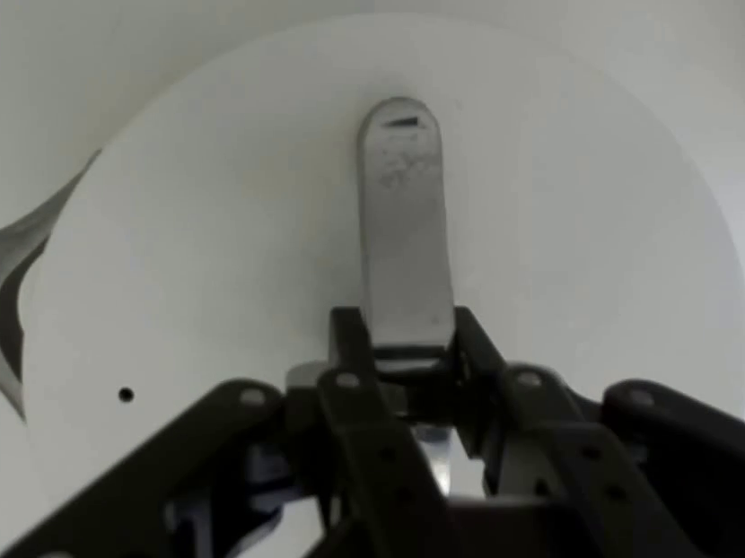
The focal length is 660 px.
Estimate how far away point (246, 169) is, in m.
0.174
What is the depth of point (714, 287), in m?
0.177
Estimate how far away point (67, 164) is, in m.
0.296
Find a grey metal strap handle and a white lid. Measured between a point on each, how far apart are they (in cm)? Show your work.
Grey metal strap handle: pixel (404, 215), depth ≈ 15.8 cm
White lid: pixel (202, 225), depth ≈ 17.6 cm
Gap in the image plane ≈ 5.1 cm
Depth gap = 17.6 - 15.8 = 1.8 cm
Distance = √(gap in the image plane² + depth gap²) = √(5.1² + 1.8²) = 5.4 cm
